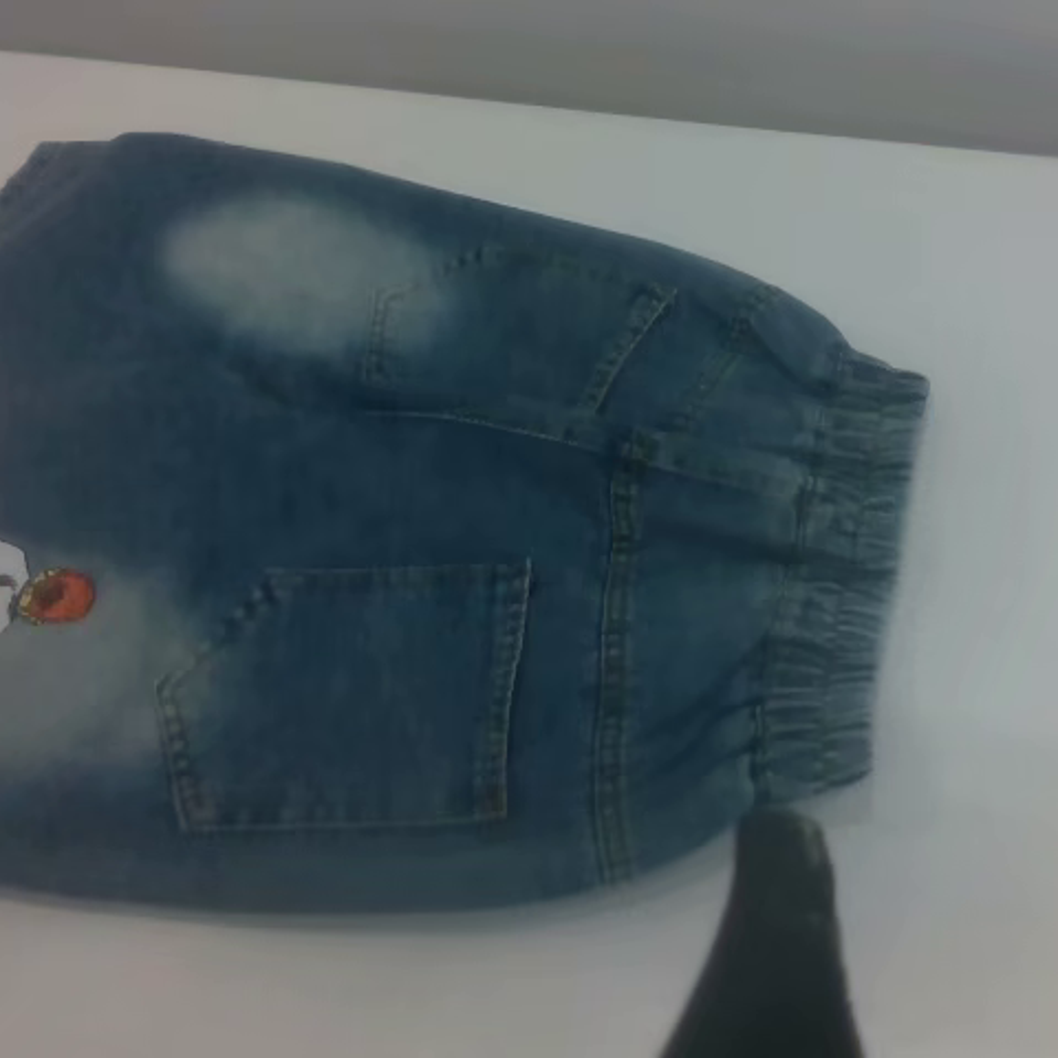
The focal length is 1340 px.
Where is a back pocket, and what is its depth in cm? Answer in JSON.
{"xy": [347, 704], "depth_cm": 50.9}
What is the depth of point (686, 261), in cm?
66.7
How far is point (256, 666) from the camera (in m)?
0.521
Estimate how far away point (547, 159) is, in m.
0.733
